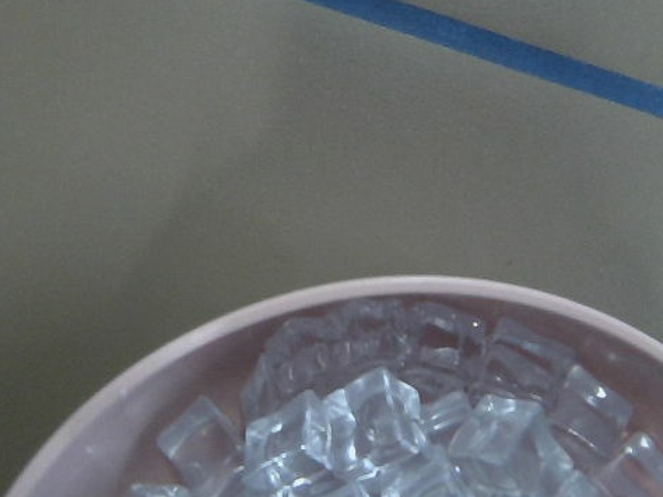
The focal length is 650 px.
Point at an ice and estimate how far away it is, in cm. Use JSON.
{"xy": [202, 443], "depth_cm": 19.6}
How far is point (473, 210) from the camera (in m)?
0.232
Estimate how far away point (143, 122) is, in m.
0.223
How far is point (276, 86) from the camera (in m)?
0.225
